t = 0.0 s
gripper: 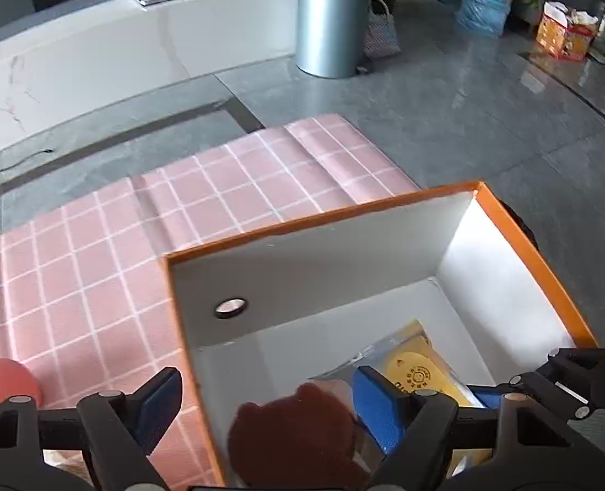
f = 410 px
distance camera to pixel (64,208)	37.5cm
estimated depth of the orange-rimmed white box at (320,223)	22.9cm
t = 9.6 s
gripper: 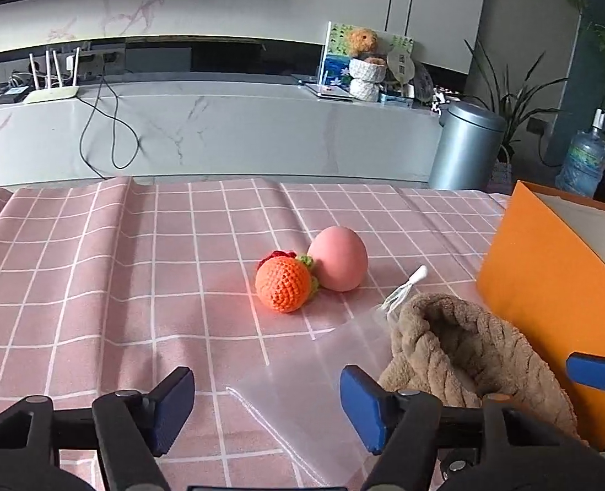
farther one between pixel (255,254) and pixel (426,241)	pixel (426,241)
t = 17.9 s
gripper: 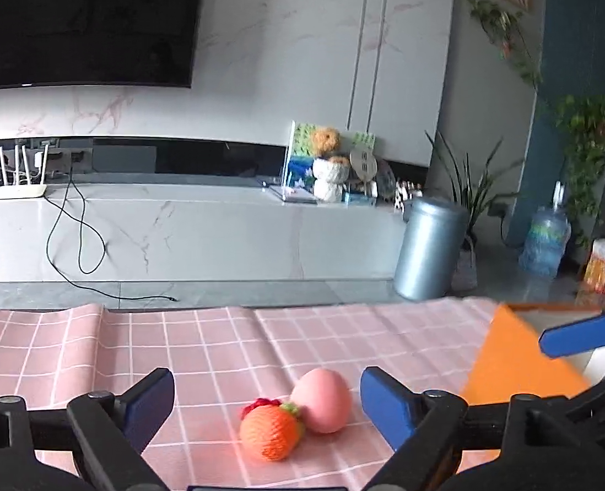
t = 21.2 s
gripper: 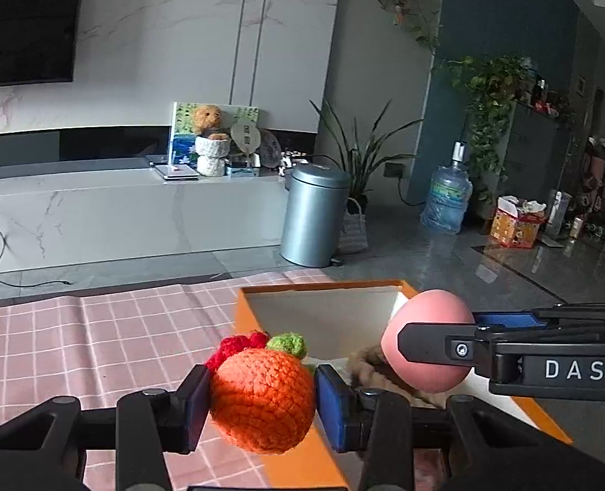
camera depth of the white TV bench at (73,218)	133.8cm
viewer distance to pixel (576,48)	305.8cm
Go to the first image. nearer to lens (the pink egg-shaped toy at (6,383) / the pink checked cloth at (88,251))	the pink egg-shaped toy
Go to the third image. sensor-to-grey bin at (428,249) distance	155.0cm
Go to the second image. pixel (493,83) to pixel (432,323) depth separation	153.8cm
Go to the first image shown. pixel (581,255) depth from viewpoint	93.7cm
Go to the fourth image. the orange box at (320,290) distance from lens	45.4cm
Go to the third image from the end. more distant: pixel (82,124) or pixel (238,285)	pixel (82,124)
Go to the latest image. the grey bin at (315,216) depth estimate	164.8cm
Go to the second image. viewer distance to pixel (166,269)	33.7cm
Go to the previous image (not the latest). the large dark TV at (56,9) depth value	107.5cm
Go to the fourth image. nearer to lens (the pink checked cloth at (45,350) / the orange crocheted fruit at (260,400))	the orange crocheted fruit
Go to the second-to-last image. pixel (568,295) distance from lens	198.9cm
